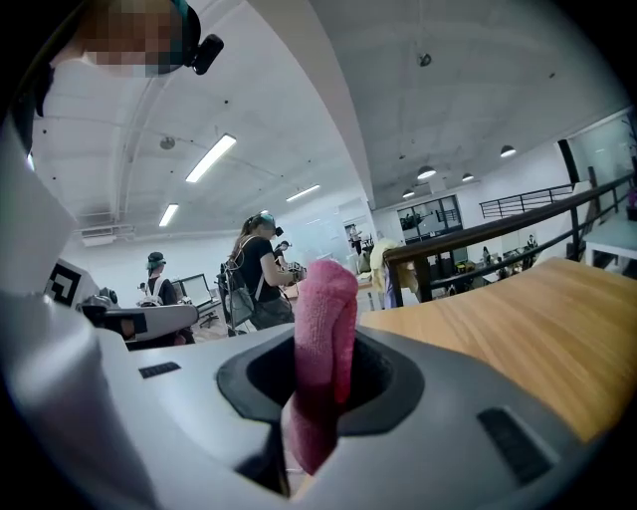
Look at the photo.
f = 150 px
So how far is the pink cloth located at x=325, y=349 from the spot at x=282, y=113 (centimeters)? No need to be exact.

330 cm

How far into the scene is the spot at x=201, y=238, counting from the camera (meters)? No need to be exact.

4.45 m

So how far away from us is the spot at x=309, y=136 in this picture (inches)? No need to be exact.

115 in

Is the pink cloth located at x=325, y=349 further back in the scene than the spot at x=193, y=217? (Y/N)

N

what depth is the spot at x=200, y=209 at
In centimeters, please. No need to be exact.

432 cm

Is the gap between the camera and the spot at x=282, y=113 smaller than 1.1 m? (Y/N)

N

